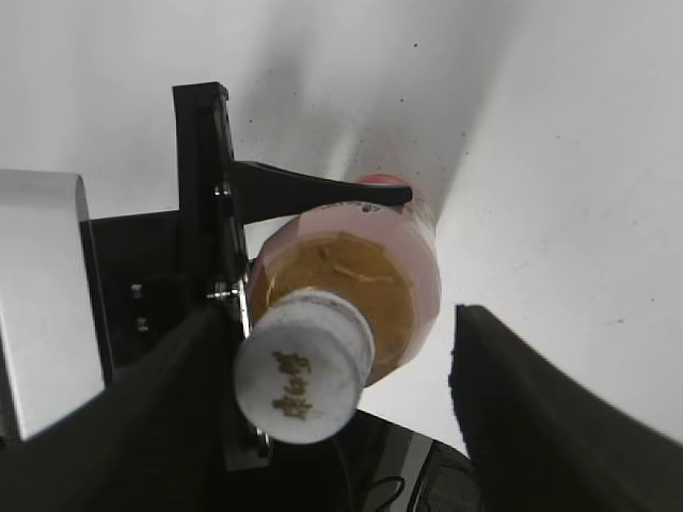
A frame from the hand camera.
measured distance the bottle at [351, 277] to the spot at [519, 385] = 6.4 centimeters
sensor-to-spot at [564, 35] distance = 28.3 centimeters
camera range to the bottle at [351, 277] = 14.0 centimeters
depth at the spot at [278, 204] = 19.1 centimeters
